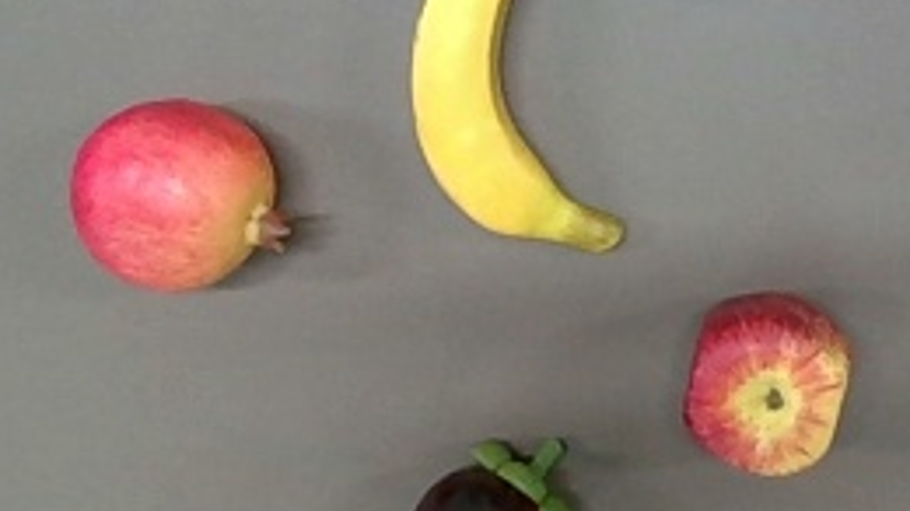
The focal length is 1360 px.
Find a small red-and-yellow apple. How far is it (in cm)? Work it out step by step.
Pixel: (771, 362)
Edges: (744, 471), (789, 294)
Span in pixels = √((789 - 744)² + (471 - 294)²) = 183 px
Real span ≈ 7.0 cm
Distance from the camera = focal length · real span / span in pixels = 1360 · 7.0 / 183 = 52.0 cm
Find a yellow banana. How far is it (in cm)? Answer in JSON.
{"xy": [477, 152], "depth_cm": 54.4}
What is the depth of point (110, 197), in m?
0.52
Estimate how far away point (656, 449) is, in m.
0.59
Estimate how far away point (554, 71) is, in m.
0.57
